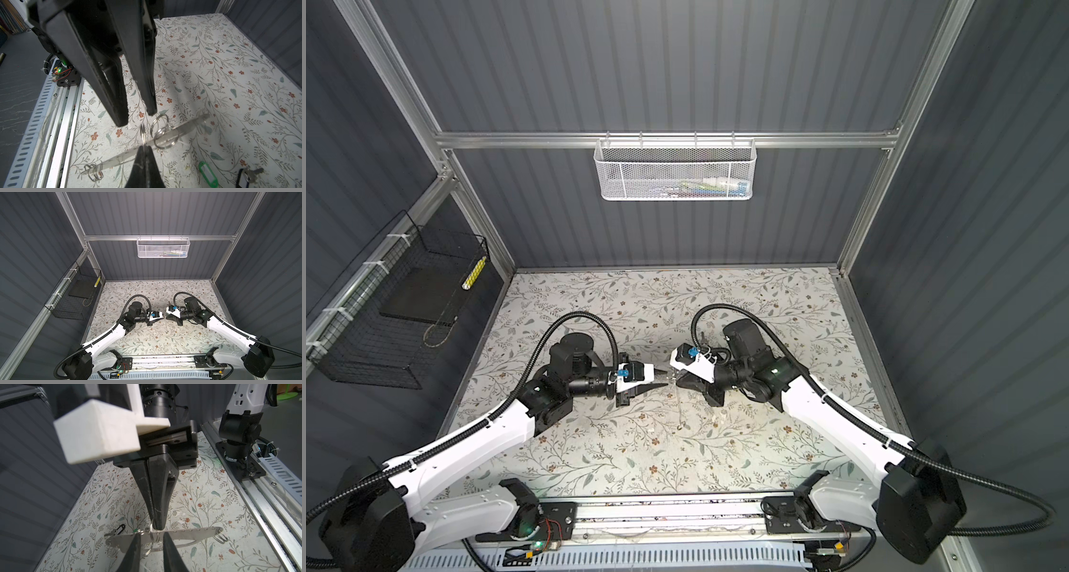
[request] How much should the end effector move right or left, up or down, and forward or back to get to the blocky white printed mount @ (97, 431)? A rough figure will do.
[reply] left 1in; up 3in; back 1in
